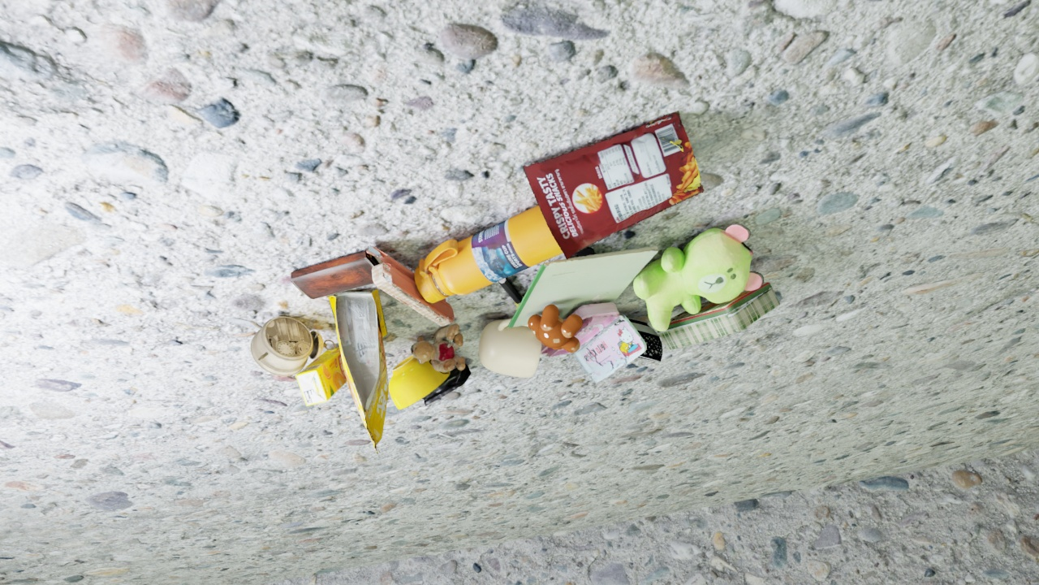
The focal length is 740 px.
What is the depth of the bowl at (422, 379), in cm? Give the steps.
Edge pixels: (399, 409), (447, 373)
Physical span: about 11.1 cm
Span in the image = sqrt((447 - 399)^2 + (409 - 373)^2) = 60 px
Depth = focal length * physical span / span in the image = 740 * 11.1 / 60 = 136.9 cm
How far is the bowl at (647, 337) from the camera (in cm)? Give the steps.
Edge pixels: (629, 319), (660, 360)
Physical span: about 9.5 cm
Span in the image = sqrt((660 - 629)^2 + (360 - 319)^2) = 51 px
Depth = focal length * physical span / span in the image = 740 * 9.5 / 51 = 137.8 cm
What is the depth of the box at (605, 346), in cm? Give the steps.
Edge pixels: (581, 306), (623, 367)
Physical span: about 13.1 cm
Span in the image = sqrt((623 - 581)^2 + (367 - 306)^2) = 74 px
Depth = focal length * physical span / span in the image = 740 * 13.1 / 74 = 131.0 cm
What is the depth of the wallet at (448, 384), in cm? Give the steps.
Edge pixels: (422, 398), (470, 371)
Physical span: about 10.5 cm
Span in the image = sqrt((470 - 422)^2 + (398 - 371)^2) = 55 px
Depth = focal length * physical span / span in the image = 740 * 10.5 / 55 = 141.3 cm
